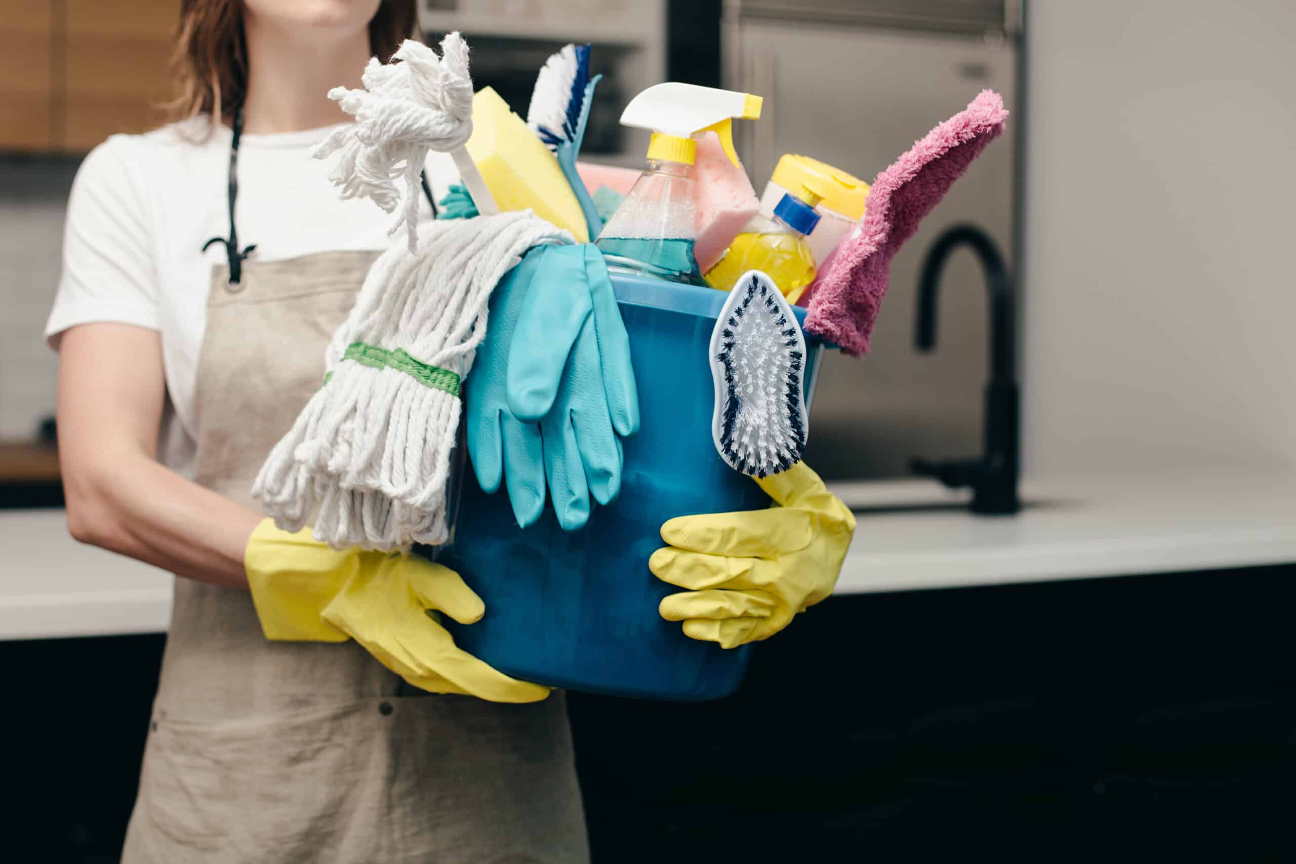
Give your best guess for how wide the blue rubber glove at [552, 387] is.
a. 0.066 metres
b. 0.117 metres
b
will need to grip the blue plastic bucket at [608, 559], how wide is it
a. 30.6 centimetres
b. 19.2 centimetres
a
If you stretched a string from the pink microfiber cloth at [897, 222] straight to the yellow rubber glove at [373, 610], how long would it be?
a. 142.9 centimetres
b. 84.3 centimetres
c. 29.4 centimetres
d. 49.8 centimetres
d
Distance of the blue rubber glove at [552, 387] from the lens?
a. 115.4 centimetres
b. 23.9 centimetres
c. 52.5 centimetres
a
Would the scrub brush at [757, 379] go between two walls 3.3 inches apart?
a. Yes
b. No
a
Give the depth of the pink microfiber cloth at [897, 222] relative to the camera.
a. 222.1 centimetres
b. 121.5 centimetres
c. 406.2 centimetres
b
